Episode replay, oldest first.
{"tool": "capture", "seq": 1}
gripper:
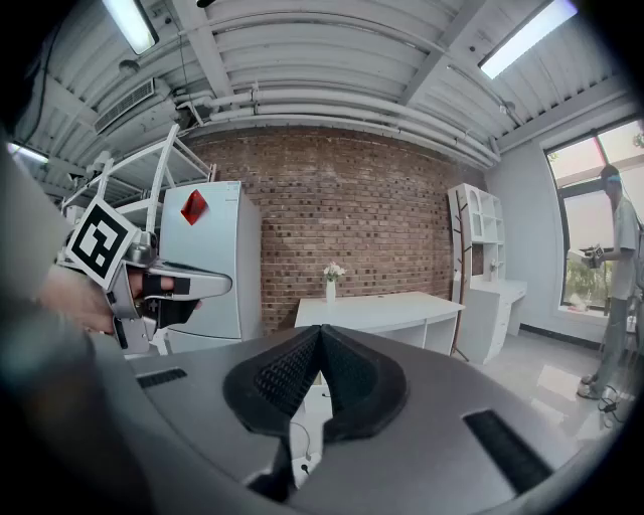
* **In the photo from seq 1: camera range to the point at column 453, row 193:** 1.4 m
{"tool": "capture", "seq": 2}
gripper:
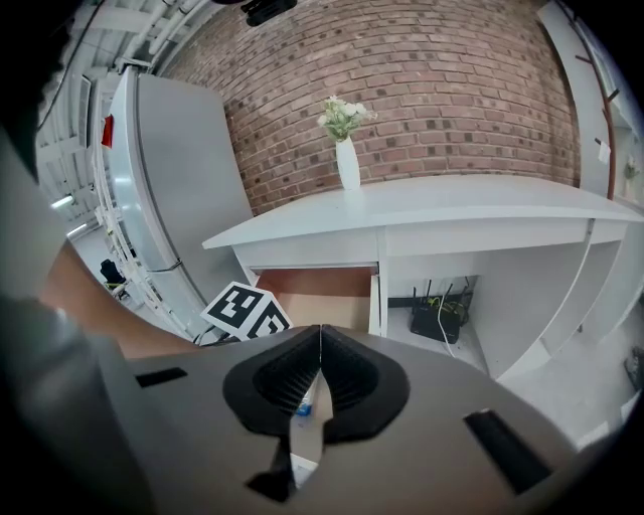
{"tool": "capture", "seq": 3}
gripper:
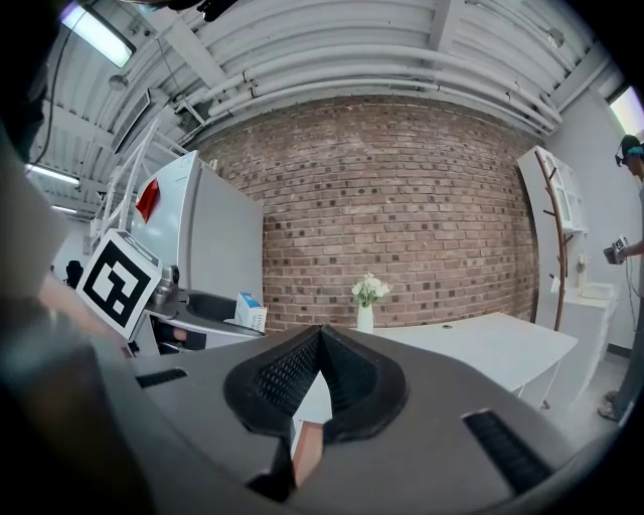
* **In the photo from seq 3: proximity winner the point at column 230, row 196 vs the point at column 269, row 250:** the point at column 230, row 196
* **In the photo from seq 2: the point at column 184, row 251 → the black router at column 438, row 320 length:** 1.2 m
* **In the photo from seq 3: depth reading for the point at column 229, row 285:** 0.6 m
